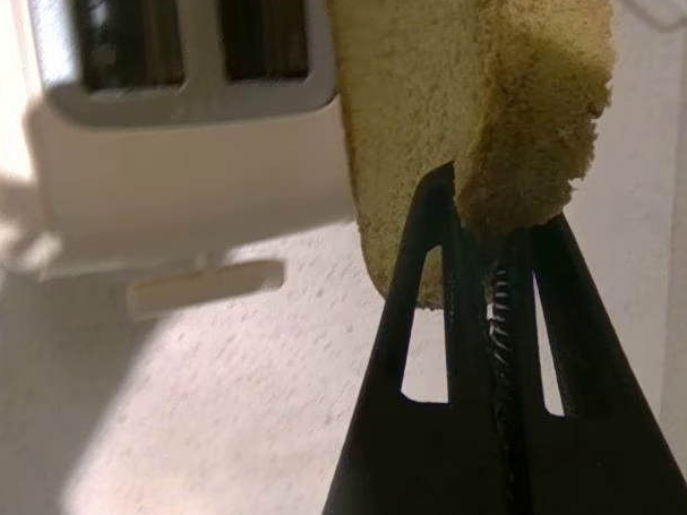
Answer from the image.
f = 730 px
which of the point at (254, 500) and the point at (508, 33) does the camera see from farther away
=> The point at (254, 500).
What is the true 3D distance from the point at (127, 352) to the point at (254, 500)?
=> 12.5 cm.
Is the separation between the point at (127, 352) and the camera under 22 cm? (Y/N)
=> N.
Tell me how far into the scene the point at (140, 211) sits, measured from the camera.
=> 22.1 cm.
